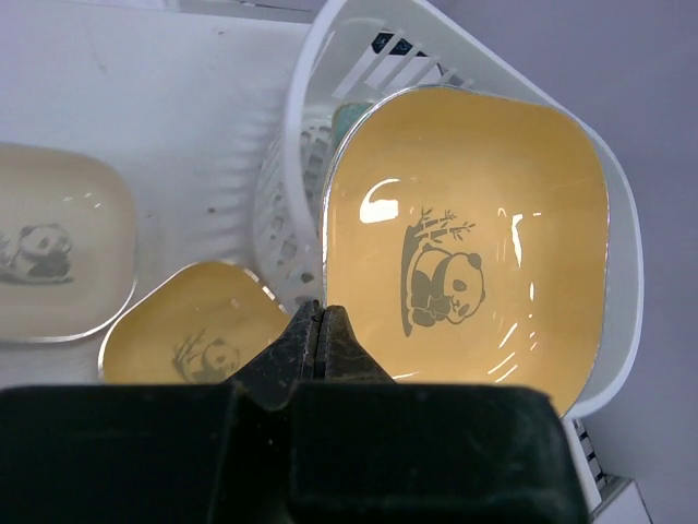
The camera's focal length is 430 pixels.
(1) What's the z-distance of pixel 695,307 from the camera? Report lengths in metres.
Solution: Around 0.487 metres
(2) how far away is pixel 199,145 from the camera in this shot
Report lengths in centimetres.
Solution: Around 41.5 centimetres
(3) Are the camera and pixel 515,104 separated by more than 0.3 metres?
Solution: No
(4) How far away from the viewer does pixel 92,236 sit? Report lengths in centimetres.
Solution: Around 34.8 centimetres
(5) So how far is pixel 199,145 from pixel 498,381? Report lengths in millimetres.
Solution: Around 349 millimetres
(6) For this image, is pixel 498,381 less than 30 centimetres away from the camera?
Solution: Yes
